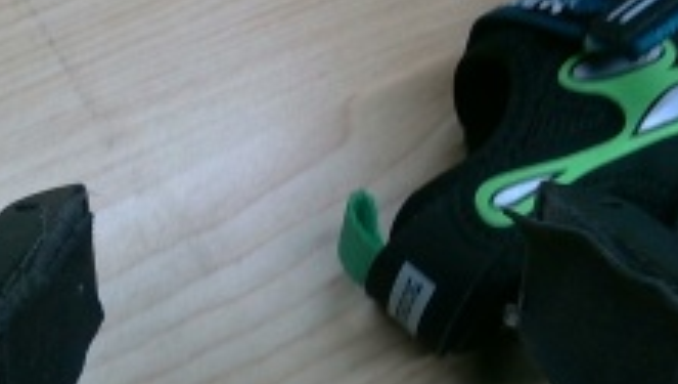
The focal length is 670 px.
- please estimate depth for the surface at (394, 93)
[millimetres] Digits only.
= 215
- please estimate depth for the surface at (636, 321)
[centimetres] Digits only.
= 8.2
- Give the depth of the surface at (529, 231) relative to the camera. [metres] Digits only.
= 0.105
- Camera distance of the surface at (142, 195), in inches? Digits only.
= 7.1
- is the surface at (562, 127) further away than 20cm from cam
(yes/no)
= no
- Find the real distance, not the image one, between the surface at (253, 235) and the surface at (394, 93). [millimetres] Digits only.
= 67
